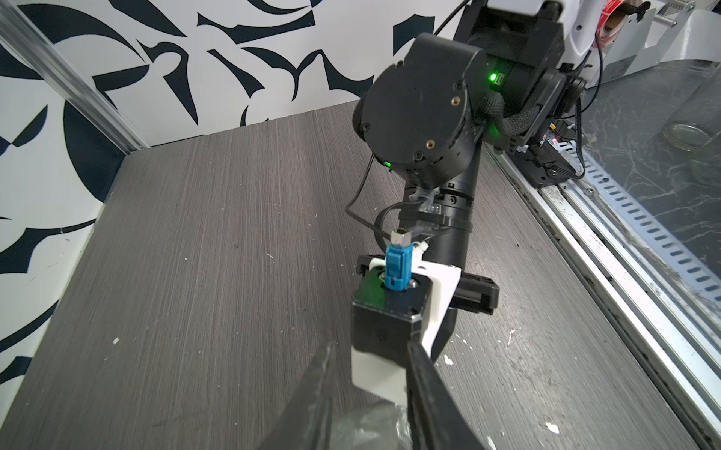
less depth (the surface at (x=496, y=382) vs the surface at (x=661, y=123)): the surface at (x=496, y=382)
lens-to-surface at (x=246, y=368) distance: 292 mm
camera range to the surface at (x=122, y=319): 340 mm
farther from camera (the surface at (x=111, y=353) vs the surface at (x=279, y=160)): the surface at (x=279, y=160)
the surface at (x=509, y=312) distance from lens: 299 mm
